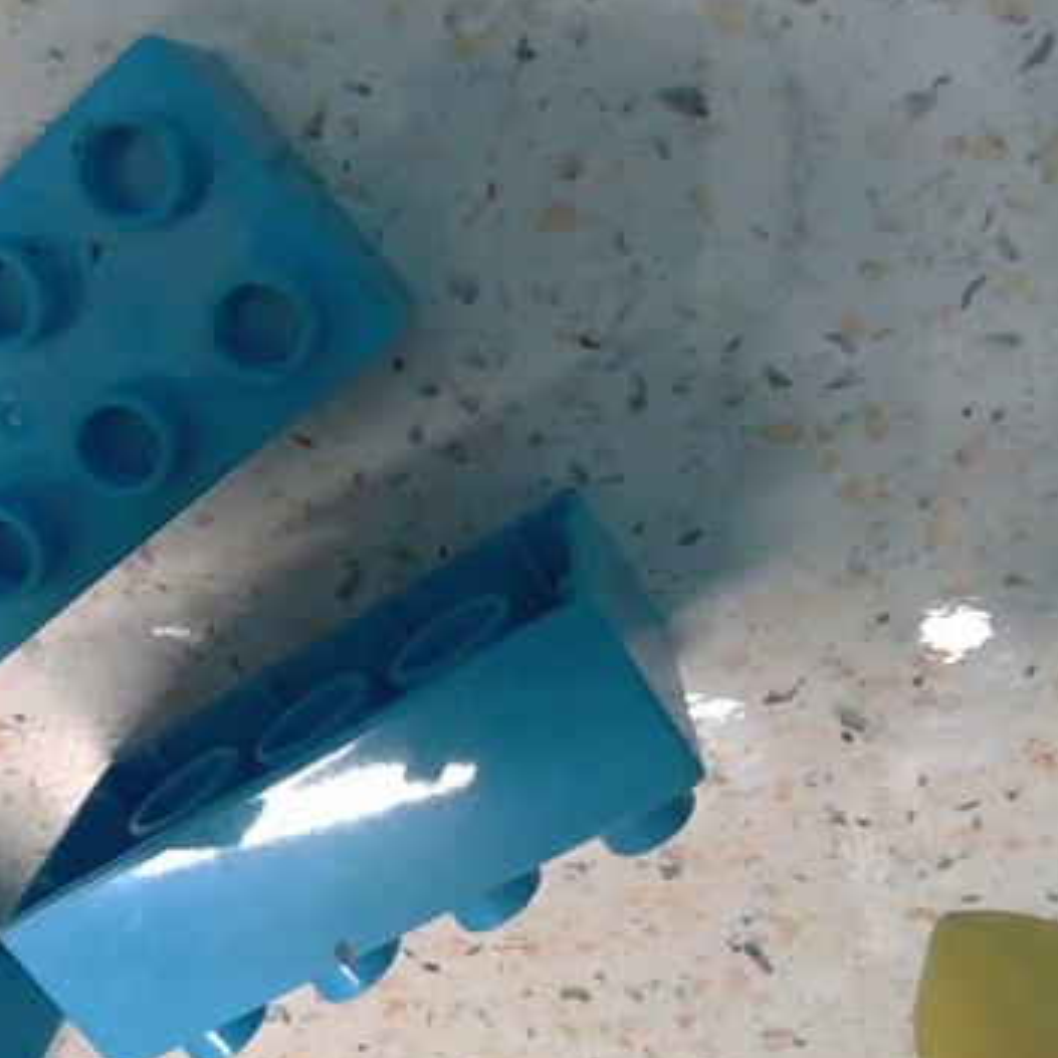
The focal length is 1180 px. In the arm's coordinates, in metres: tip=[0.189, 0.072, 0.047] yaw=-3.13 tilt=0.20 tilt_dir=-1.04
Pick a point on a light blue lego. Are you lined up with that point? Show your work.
Light blue lego: pixel (483, 724)
Where the gripper would land: (439, 904)
Offset right in the picture: about 0.003 m
Offset up in the picture: about 0.018 m
Picture right, in the arm's axes = (cos(yaw), sin(yaw)) = (cos(-3.13), sin(-3.13)) = (-1.000, -0.012)
Picture up, in the arm's axes = (-sin(yaw), cos(yaw)) = (0.012, -1.000)
Move = offset right * picture right + offset up * picture up = 0.003 * (-1.000, -0.012) + 0.018 * (0.012, -1.000) = (-0.003, -0.018) m
Target = tip + move = (0.189, 0.072) + (-0.003, -0.018) = (0.186, 0.054) m
Distance to move = sqrt((-0.003)^2 + (-0.018)^2) = 0.018 m
Lined up (within 0.02 m)? 0.018 < 0.02, so yes
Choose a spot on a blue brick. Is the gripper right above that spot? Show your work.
Blue brick: pixel (155, 287)
Where the gripper would land: (439, 904)
Offset right in the picture: about -0.025 m
Offset up in the picture: about 0.051 m
Picture right, in the arm's axes = (cos(yaw), sin(yaw)) = (cos(-3.13), sin(-3.13)) = (-1.000, -0.012)
Picture up, in the arm's axes = (-sin(yaw), cos(yaw)) = (0.012, -1.000)
Move = offset right * picture right + offset up * picture up = -0.025 * (-1.000, -0.012) + 0.051 * (0.012, -1.000) = (0.026, -0.051) m
Target = tip + move = (0.189, 0.072) + (0.026, -0.051) = (0.215, 0.021) m
Distance to move = sqrt(0.026^2 + (-0.051)^2) = 0.057 m
Lined up (within 0.02 m)? 0.057 >= 0.02, so no
